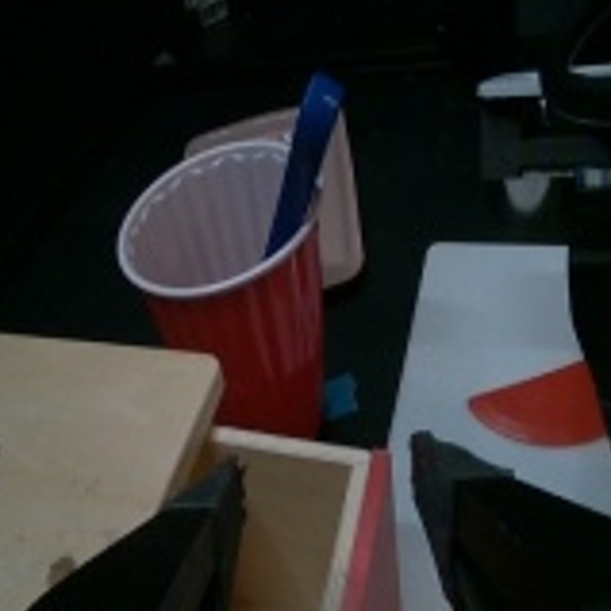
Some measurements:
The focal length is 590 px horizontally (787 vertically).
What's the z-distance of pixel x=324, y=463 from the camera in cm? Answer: 18.8
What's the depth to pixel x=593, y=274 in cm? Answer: 19.4
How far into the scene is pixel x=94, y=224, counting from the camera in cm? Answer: 51.1
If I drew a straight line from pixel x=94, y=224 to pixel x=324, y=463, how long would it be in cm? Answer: 38.3
